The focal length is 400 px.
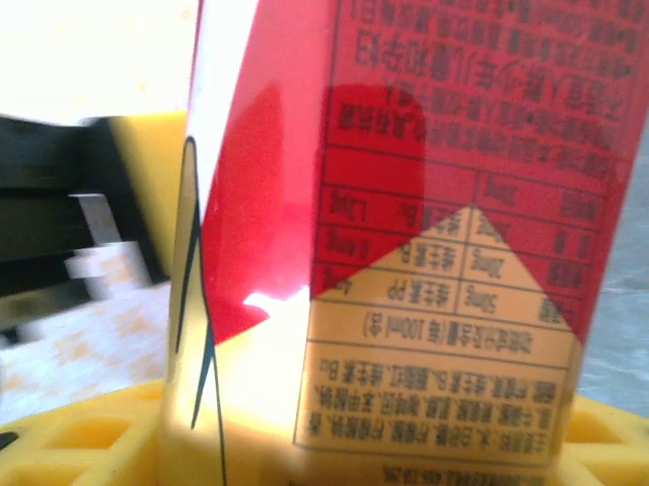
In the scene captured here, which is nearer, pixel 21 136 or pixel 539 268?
pixel 539 268

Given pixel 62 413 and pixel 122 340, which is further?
pixel 122 340

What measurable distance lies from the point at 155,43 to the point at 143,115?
0.616m

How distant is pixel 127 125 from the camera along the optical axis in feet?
0.430

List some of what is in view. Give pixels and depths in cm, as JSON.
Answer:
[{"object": "red bottle", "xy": [426, 223], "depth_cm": 4.8}]

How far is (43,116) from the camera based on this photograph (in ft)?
1.866

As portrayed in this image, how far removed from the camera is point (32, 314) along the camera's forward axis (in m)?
0.117

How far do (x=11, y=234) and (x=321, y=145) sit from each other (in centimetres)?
10.7

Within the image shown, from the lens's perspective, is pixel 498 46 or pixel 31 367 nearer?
pixel 498 46

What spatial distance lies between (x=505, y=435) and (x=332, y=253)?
0.033 metres

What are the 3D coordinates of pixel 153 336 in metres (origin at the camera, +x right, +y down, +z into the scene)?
(-0.304, 0.169, 0.686)

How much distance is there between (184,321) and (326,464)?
0.028 meters

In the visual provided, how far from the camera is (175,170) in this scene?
128mm

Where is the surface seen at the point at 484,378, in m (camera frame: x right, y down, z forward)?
(0.020, 0.018, 0.051)

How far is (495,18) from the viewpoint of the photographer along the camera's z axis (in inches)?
1.87

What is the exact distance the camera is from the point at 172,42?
2.122 feet

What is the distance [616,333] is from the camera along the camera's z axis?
24.6cm

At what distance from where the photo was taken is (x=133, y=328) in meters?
0.666
